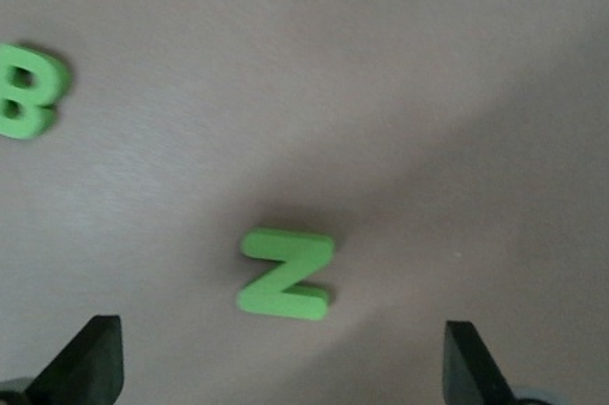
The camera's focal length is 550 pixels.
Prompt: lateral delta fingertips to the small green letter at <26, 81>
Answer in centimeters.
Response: Left: 9.4 centimeters

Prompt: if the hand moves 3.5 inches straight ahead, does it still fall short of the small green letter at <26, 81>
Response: No

